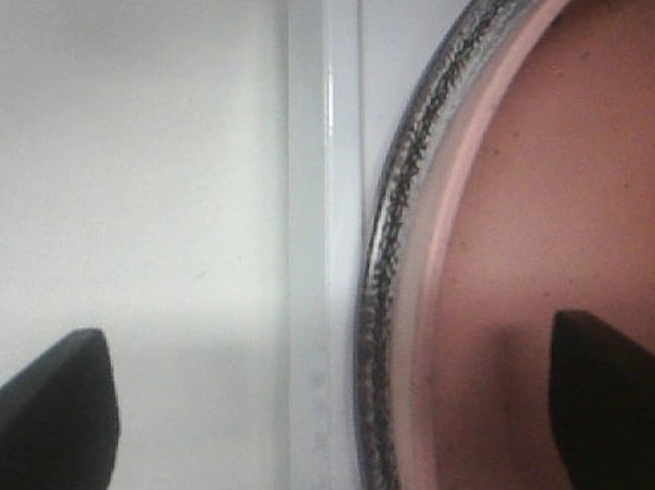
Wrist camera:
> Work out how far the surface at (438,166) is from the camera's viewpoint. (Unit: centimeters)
About 13.5 cm.
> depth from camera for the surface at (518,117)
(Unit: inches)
About 6.2 in.
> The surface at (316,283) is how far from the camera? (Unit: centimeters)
About 16.0 cm.
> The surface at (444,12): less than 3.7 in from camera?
No.
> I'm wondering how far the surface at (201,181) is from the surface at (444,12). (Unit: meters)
About 0.075 m.
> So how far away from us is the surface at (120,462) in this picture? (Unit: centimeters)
About 18.8 cm.
